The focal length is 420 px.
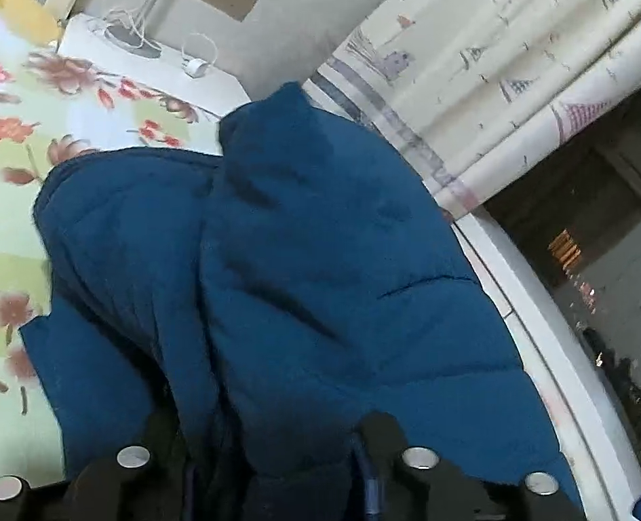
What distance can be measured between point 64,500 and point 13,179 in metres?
0.194

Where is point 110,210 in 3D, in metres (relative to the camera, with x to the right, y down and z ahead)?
(-0.078, -0.019, 0.141)

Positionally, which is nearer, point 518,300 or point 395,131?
point 518,300

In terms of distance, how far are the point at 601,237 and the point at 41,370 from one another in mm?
1420

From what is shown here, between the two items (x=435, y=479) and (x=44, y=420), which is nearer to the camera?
(x=435, y=479)

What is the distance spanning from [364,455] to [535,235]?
4.220 feet

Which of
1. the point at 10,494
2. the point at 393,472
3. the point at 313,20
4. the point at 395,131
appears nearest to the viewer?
the point at 10,494

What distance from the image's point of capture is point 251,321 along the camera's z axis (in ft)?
0.383

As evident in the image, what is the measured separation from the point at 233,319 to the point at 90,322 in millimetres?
73

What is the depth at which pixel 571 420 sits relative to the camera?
57.4 cm

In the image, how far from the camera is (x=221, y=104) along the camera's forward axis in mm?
887

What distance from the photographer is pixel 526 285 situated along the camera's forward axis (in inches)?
29.47

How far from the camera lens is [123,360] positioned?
0.459ft

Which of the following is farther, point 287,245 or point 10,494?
point 287,245

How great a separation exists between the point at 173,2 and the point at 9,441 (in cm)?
110.3

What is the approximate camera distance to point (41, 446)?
0.116 metres

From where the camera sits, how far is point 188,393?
0.365 ft

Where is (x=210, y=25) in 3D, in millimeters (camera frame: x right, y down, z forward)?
(-273, -644, 979)

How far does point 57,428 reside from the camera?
12.5 centimetres

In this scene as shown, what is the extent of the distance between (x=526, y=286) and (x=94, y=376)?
76.9cm

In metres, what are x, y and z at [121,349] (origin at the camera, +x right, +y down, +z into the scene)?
(-0.075, 0.034, 0.142)

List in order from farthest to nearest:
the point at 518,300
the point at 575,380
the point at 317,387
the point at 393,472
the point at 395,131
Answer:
the point at 395,131 > the point at 518,300 > the point at 575,380 > the point at 317,387 > the point at 393,472

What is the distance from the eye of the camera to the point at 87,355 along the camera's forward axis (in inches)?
5.46
